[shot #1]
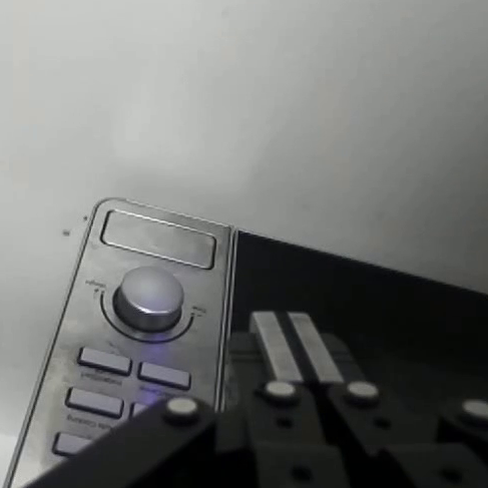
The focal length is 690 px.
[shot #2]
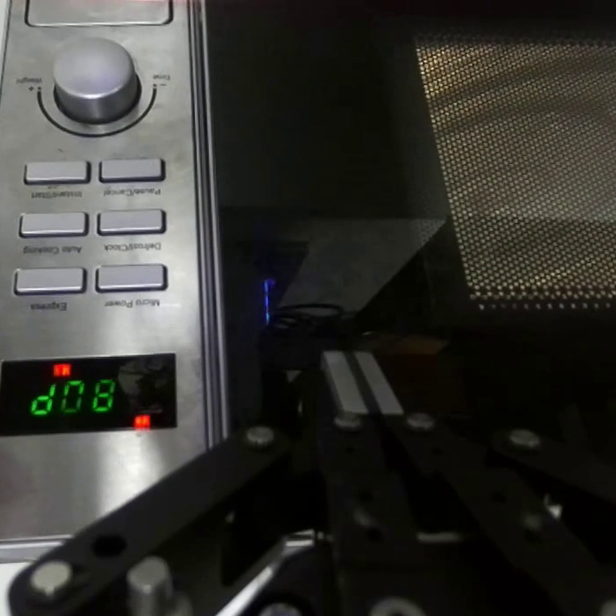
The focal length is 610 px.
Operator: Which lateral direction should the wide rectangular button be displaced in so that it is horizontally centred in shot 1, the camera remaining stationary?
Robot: right
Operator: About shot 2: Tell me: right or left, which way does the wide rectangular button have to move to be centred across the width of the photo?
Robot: right
